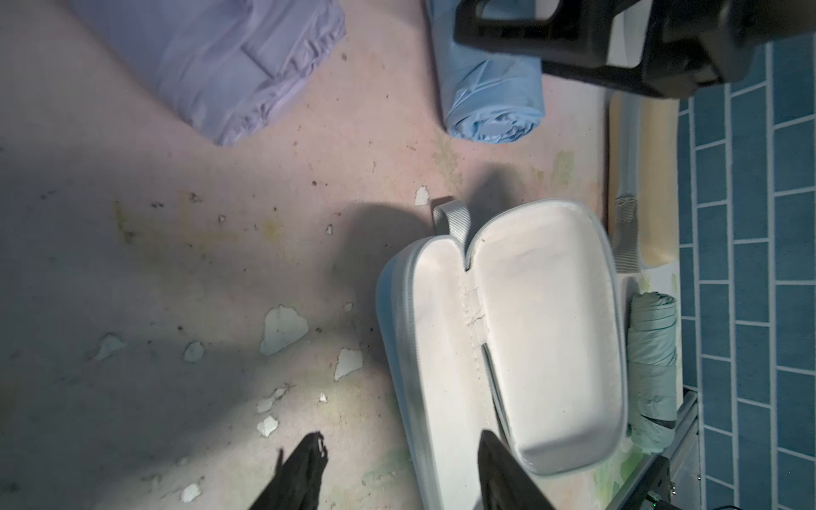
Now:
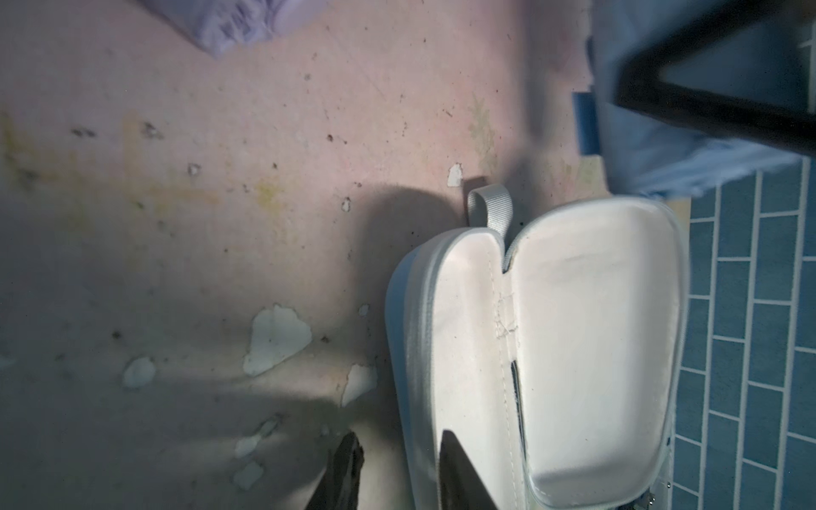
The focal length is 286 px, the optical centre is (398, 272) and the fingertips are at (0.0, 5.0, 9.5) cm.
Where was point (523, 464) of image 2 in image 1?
[502, 433]
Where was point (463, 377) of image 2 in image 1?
[442, 359]
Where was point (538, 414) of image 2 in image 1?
[515, 391]
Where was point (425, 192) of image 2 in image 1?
[395, 212]
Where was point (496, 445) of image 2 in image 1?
[475, 417]
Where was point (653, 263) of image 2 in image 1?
[590, 254]
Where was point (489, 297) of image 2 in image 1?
[457, 292]
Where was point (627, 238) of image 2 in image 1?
[564, 232]
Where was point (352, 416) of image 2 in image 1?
[343, 388]
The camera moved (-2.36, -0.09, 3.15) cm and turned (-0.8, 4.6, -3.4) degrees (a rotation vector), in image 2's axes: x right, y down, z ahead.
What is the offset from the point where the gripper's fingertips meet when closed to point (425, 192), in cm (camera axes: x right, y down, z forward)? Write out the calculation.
Match in image 1: (395, 212)
Lens distortion: small
Without the rotation = (395, 212) rotated by (0.8, -4.6, 3.4) degrees = (376, 207)
Shift in x = 376 - 425 = -49 px
Pixels from centre = 376 - 398 = -22 px
Depth = (focal length * move right - pixels from centre * move ahead) / shift = (286 * (-2.36) - (-22) * 3.15) / (-49) = (-674.96 - (-69.3)) / (-49) = -605.66 / (-49) = 12.4 cm
Right of the camera: about 1.2 cm
Down from the camera: about -3.3 cm
Offset = (right, down, depth) - fingertips = (1.2, -3.3, 12.4) - (0.0, 5.0, 9.5) = (1.2, -8.3, 2.9) cm
If I closed now, would that point be between the fingertips? no
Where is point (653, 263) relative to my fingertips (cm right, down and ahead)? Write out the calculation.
Match in image 1: (590, 254)
Lens distortion: small
Without the rotation = (590, 254) rotated by (0.8, -4.6, 3.4) degrees = (559, 261)
Shift in x = 559 - 653 = -94 px
Pixels from centre = 559 - 398 = 161 px
Depth = (focal length * move right - pixels from centre * move ahead) / shift = (286 * (-2.36) - 161 * 3.15) / (-94) = (-674.96 - 507.15) / (-94) = -1182.11 / (-94) = 12.6 cm
Right of the camera = (x - centre x) * depth / focal length = (653 - 398) * 12.6 / 286 = 11.2 cm
Down from the camera = (y - centre y) * depth / focal length = (263 - 272) * 12.6 / 286 = -0.4 cm
Offset = (right, down, depth) - fingertips = (11.2, -0.4, 12.6) - (0.0, 5.0, 9.5) = (11.2, -5.4, 3.1) cm
If I closed now, would that point be between the fingertips? no
